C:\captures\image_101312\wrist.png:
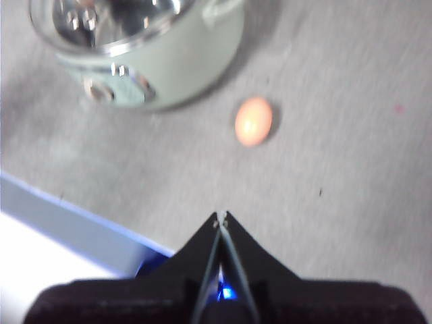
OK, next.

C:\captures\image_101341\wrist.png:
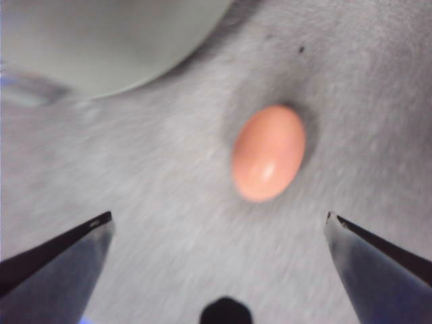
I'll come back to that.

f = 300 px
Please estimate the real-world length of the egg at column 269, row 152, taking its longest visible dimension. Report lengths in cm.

6.2

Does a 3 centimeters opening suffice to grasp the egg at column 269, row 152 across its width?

no

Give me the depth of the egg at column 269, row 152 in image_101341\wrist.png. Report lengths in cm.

17.7

